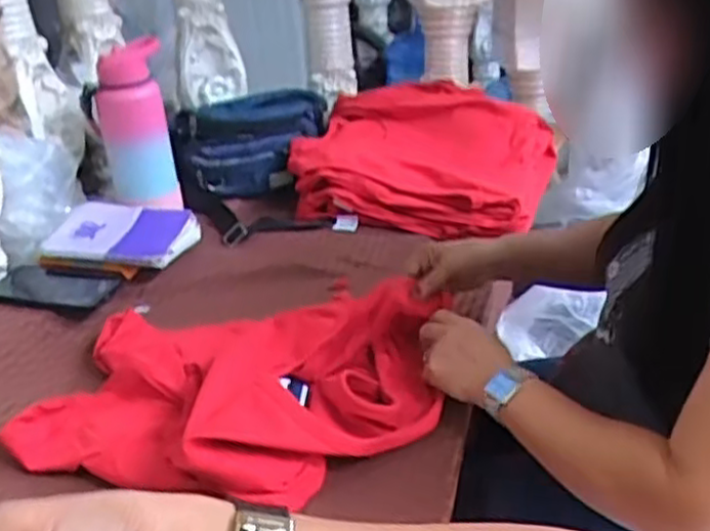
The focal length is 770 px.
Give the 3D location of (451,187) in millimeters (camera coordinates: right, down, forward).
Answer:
(143, -116, 1140)

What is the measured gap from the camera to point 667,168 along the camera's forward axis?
734mm

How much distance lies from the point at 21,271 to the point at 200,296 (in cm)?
26.4

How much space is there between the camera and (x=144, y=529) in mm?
289

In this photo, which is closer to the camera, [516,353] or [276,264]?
[276,264]

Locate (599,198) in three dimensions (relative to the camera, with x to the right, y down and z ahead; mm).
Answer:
(410, -112, 1279)

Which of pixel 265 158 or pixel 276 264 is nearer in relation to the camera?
pixel 276 264

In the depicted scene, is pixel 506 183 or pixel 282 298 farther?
pixel 506 183

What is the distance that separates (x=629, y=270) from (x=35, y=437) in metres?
0.591

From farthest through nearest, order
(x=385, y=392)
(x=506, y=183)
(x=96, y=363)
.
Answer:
(x=506, y=183)
(x=96, y=363)
(x=385, y=392)

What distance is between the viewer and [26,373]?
33.67 inches

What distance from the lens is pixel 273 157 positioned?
1209mm

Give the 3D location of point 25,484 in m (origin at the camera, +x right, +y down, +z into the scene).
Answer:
(-0.302, 0.201, 0.705)

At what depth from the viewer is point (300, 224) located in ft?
3.766

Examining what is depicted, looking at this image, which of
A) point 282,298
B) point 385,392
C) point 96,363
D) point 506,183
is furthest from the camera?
point 506,183

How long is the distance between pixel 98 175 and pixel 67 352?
0.492 meters

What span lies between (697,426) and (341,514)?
0.310 meters

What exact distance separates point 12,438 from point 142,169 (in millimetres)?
506

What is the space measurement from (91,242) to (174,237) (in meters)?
0.110

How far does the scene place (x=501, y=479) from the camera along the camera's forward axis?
2.684ft

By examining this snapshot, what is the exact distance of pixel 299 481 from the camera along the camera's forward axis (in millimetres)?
667

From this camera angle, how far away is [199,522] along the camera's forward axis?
1.021 feet

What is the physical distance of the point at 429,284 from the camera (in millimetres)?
841
